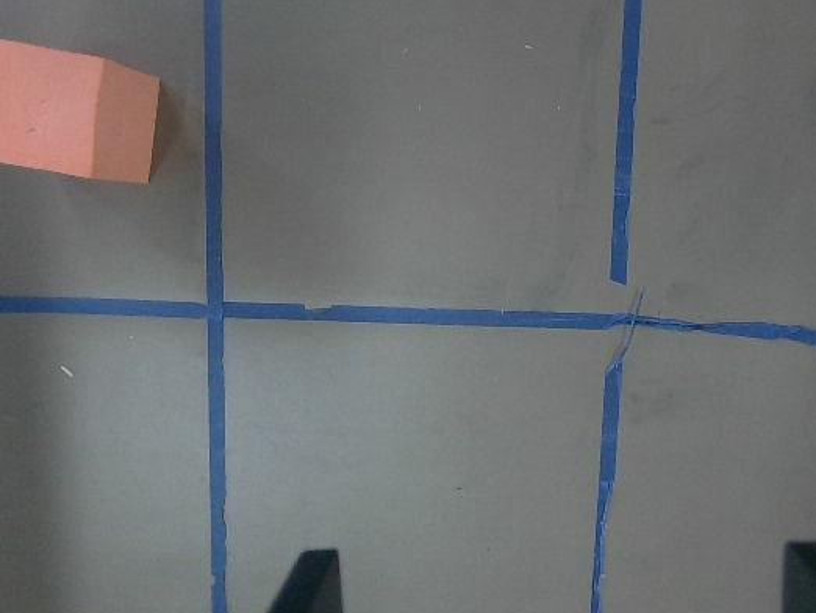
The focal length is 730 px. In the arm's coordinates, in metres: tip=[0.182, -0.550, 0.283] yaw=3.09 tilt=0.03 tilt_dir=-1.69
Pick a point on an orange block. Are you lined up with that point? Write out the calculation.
Orange block: at (78, 111)
Going straight down, the gripper lands at: (526, 360)
Gap right in the picture ≈ -0.225 m
Gap up in the picture ≈ 0.145 m
Picture right, in the arm's axes = (cos(yaw), sin(yaw)) = (cos(3.09), sin(3.09)) = (-0.999, 0.052)
Picture up, in the arm's axes = (-sin(yaw), cos(yaw)) = (-0.052, -0.999)
Move = gap right · picture right + gap up · picture up = -0.225 · (-0.999, 0.052) + 0.145 · (-0.052, -0.999) = (0.217, -0.157) m
Goal = tip + move = (0.182, -0.550) + (0.217, -0.157) = (0.399, -0.707) m
Distance to move = √(0.217² + (-0.157)²) = 0.268 m
Lined up (within 0.02 m)? 0.268 ≥ 0.02, so no
